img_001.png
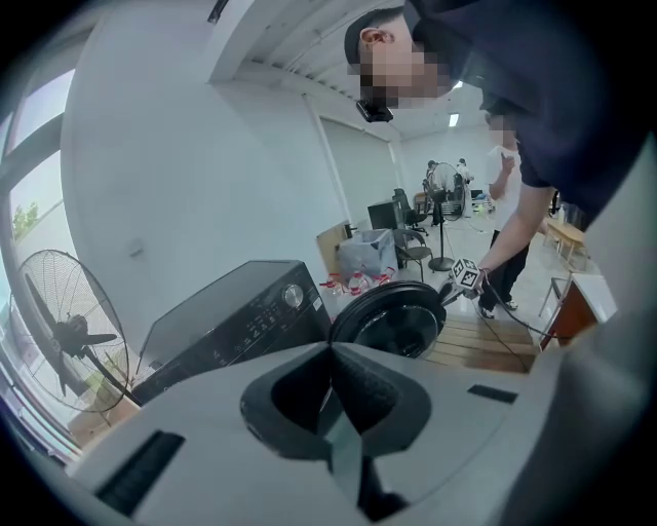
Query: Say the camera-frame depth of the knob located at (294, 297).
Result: about 44.7 centimetres
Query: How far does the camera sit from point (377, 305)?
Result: about 47.3 centimetres
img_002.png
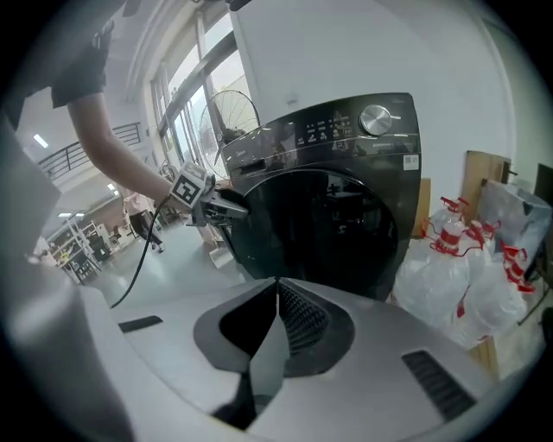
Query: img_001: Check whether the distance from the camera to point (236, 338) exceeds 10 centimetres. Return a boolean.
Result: true
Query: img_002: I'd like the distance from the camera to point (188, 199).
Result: about 25.5 centimetres
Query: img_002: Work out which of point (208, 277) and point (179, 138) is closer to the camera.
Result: point (208, 277)
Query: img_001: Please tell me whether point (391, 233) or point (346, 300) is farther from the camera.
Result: point (391, 233)
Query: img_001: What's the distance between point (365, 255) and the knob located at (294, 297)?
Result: about 126.5 centimetres
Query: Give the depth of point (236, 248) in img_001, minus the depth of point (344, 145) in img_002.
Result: 78.5 centimetres
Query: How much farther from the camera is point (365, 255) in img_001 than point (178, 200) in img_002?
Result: 134.1 centimetres
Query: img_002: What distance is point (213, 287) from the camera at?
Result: about 95.4 centimetres
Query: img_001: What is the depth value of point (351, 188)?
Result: about 225.5 centimetres
